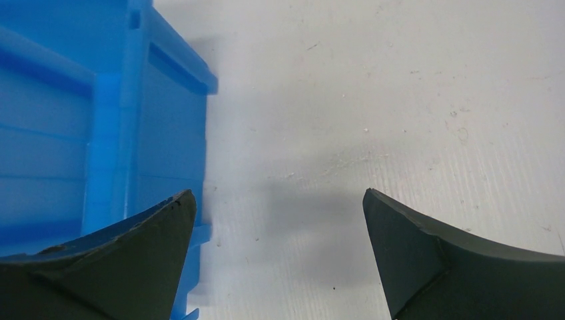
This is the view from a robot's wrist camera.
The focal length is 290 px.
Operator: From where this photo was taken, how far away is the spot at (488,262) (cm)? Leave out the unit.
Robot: 6.0
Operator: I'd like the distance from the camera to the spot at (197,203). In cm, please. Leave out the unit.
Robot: 25.3
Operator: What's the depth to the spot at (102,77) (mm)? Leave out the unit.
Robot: 292
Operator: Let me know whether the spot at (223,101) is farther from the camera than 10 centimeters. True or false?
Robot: True
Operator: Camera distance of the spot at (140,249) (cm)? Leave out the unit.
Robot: 9.2
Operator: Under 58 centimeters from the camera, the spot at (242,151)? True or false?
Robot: True
